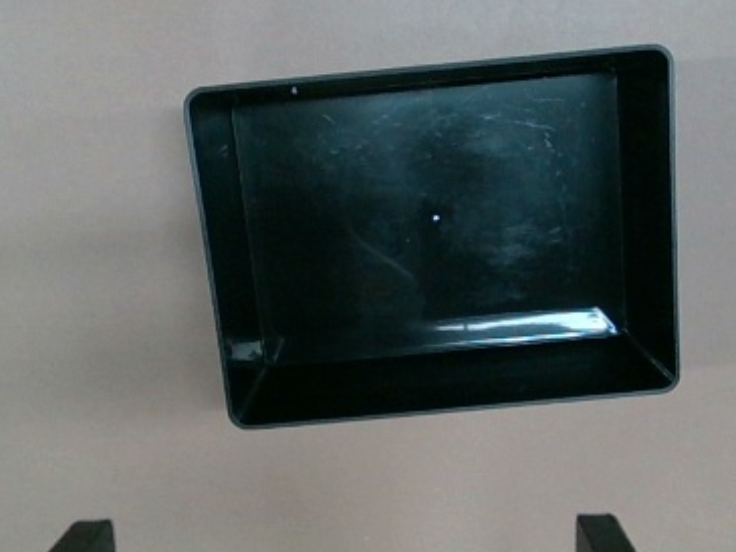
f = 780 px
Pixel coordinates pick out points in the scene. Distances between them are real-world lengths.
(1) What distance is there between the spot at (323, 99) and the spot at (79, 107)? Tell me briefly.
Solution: It's about 0.192 m.
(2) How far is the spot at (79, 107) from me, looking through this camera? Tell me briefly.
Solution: It's roughly 0.616 m from the lens.
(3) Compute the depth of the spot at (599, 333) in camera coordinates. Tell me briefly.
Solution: The depth is 0.640 m.
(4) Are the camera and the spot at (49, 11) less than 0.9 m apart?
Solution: Yes.
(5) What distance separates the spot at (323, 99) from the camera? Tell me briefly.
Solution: Around 0.606 m.
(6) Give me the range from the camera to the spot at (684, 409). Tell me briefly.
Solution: Maybe 0.653 m.
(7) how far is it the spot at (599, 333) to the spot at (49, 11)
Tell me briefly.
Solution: Best guess: 0.505 m.
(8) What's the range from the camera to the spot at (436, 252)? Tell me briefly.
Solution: About 0.632 m from the camera.
